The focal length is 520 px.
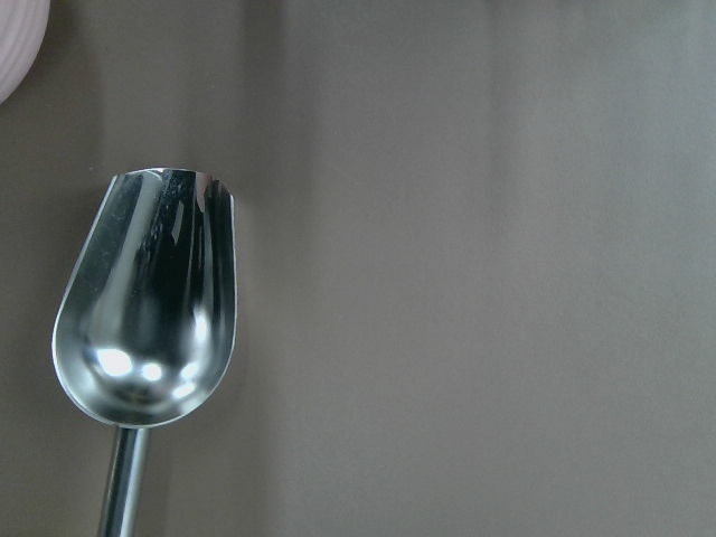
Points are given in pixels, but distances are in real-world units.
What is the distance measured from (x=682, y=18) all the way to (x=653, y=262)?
15.4cm

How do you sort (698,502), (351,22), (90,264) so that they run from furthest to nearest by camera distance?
(698,502) > (351,22) > (90,264)

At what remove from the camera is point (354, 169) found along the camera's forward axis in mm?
323

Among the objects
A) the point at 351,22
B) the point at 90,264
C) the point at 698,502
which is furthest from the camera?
the point at 698,502

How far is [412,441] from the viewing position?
33.3 centimetres

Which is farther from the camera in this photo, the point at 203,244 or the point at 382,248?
the point at 382,248

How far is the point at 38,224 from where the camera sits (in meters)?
0.319

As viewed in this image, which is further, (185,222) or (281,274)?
(281,274)

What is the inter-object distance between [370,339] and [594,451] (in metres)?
0.164

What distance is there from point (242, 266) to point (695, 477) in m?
0.326

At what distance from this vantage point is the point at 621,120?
0.325m

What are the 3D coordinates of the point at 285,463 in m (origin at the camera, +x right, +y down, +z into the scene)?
(-0.047, 0.126, 0.331)

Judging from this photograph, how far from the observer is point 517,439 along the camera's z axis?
334mm

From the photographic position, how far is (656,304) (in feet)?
1.090

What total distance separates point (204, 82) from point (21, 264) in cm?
16.0

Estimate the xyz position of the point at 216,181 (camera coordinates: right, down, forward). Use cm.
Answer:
(-8.6, -5.1, 31.2)

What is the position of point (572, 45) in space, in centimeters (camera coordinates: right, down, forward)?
(13.3, -13.8, 32.2)

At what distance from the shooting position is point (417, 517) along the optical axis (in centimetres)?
33.5

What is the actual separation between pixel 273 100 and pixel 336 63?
0.045 m

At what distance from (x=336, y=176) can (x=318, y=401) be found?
0.143m

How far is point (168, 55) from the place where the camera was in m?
0.316

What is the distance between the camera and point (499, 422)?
333 mm
